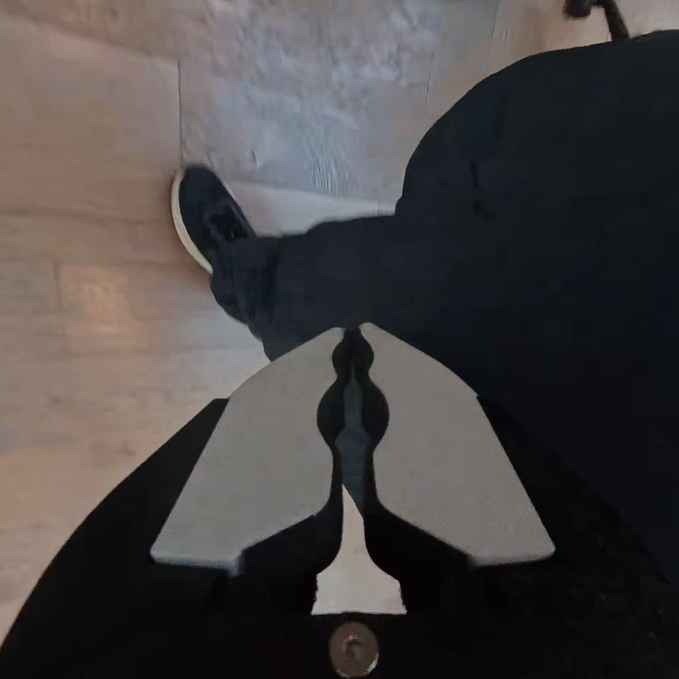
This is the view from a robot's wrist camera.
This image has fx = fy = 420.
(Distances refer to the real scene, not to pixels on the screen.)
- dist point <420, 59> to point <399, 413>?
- 109.6 centimeters
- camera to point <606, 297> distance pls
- 13.5 centimeters
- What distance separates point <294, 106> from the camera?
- 86.2 centimeters
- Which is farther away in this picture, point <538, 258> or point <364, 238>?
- Point <364, 238>
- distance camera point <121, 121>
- 73.4 centimeters
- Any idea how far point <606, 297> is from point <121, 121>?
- 81.9 centimeters
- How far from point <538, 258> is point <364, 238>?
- 11.7 centimeters
